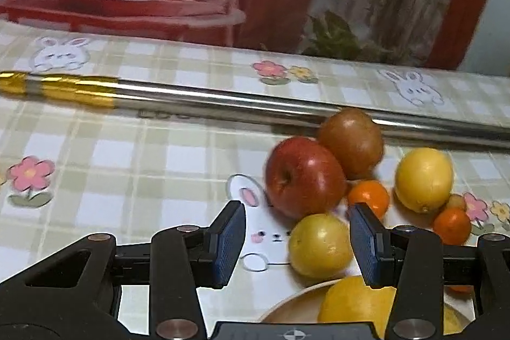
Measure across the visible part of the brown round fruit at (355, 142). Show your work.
True size: about 5.7 cm
Opposite edges: (332, 115), (374, 166)
Apparent size = sqrt((374 - 332)^2 + (166 - 115)^2) = 66 px
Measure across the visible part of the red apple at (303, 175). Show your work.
True size: about 6.0 cm
Opposite edges: (265, 184), (341, 167)
Apparent size = sqrt((341 - 265)^2 + (184 - 167)^2) = 78 px
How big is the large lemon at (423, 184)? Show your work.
True size: about 5.8 cm
Opposite edges: (420, 212), (428, 147)
Apparent size = sqrt((428 - 420)^2 + (212 - 147)^2) = 65 px
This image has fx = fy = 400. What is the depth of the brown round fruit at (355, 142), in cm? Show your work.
Depth = focal length * true size / apparent size = 400 * 5.7 / 66 = 34.5 cm
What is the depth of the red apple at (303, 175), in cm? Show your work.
Depth = focal length * true size / apparent size = 400 * 6.0 / 78 = 30.8 cm
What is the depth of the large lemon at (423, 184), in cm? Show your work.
Depth = focal length * true size / apparent size = 400 * 5.8 / 65 = 35.7 cm
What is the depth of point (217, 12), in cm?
67.0
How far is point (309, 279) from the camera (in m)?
0.277
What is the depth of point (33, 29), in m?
0.457
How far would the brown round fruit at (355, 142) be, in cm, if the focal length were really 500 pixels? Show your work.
Depth = focal length * true size / apparent size = 500 * 5.7 / 66 = 43.2 cm
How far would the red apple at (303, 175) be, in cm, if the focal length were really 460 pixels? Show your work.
Depth = focal length * true size / apparent size = 460 * 6.0 / 78 = 35.4 cm
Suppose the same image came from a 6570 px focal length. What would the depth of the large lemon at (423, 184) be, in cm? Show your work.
Depth = focal length * true size / apparent size = 6570 * 5.8 / 65 = 586.2 cm
